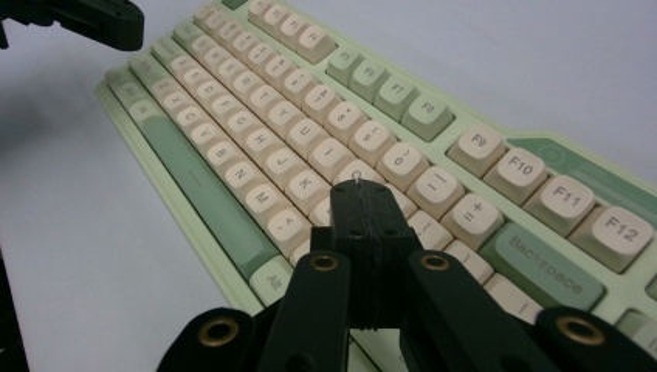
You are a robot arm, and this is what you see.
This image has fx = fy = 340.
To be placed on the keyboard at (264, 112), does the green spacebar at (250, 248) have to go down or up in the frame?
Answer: up
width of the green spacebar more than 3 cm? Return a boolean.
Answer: false
